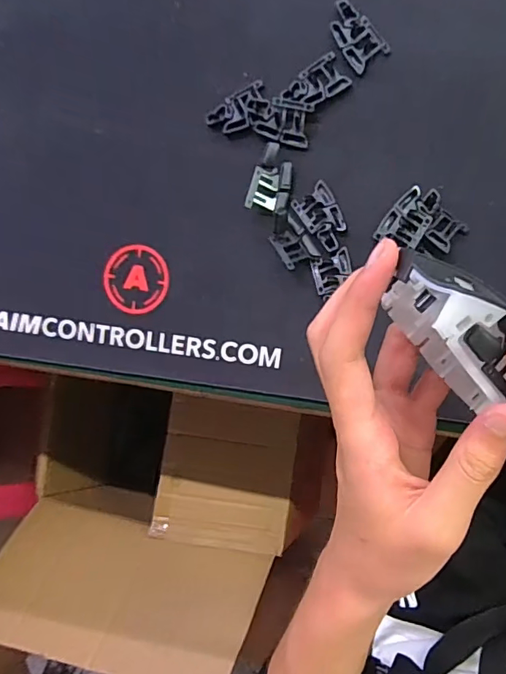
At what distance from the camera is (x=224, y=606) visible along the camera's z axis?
63.0 cm

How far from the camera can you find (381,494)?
188 mm

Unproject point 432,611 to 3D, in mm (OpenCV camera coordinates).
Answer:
(156, 237, 362)

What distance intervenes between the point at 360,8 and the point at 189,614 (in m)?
0.66

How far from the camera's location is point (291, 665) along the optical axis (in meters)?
0.24

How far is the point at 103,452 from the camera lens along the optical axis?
0.86 m

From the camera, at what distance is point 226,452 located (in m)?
0.69

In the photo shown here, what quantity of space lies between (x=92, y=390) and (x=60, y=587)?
0.29 m

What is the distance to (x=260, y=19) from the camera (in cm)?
36.9

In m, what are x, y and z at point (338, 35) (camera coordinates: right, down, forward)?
(0.065, -0.188, 0.341)

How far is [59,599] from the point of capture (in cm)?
63.9

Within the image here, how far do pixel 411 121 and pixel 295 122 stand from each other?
0.08 metres

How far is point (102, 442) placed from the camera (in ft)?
2.80

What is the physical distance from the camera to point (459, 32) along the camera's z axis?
32.0cm

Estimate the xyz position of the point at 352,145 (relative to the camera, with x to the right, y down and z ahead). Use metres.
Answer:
(0.074, -0.121, 0.338)

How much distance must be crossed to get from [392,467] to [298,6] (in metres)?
0.32
